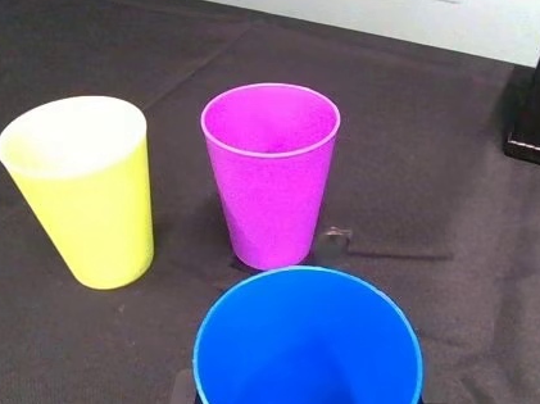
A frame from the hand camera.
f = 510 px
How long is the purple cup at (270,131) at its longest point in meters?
That's around 0.092 m.
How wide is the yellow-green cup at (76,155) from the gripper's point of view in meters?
0.056 m or so.
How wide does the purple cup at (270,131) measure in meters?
The purple cup at (270,131): about 0.054 m.
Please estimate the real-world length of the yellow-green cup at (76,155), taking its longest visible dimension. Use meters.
About 0.093 m, I think.
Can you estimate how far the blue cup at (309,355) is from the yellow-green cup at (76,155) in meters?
My estimate is 0.157 m.
